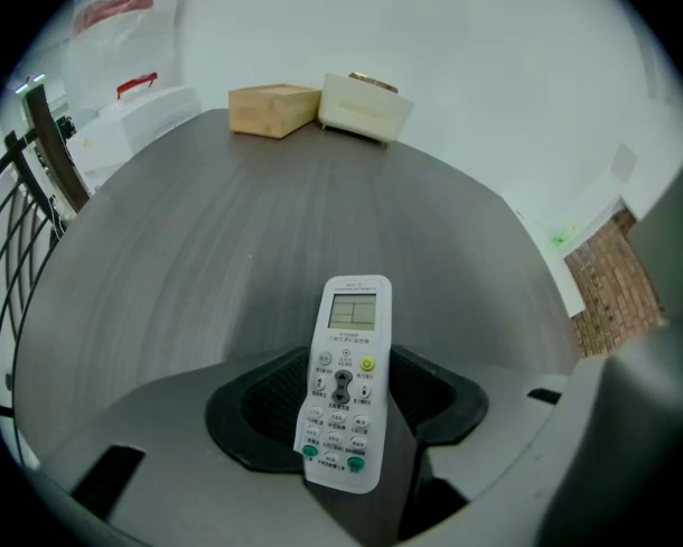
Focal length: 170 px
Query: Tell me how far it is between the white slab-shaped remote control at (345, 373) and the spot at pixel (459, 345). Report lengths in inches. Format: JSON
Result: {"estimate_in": 4.8}
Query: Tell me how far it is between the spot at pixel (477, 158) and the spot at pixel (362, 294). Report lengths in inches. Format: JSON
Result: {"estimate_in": 29.3}
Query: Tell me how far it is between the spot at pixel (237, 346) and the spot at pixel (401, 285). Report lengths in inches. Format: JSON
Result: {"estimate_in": 5.6}
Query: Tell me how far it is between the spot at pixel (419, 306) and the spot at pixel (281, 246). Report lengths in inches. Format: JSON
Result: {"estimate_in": 5.4}
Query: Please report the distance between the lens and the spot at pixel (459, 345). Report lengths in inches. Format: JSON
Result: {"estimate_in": 5.4}
